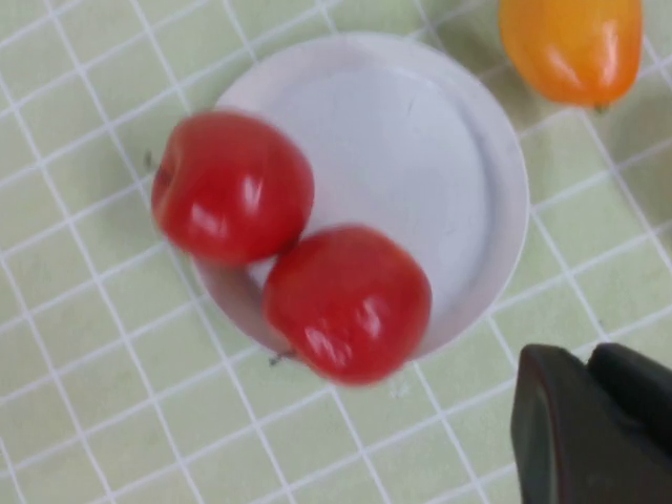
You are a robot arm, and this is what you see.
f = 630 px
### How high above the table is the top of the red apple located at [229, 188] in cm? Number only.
8.3

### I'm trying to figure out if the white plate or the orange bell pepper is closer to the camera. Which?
orange bell pepper

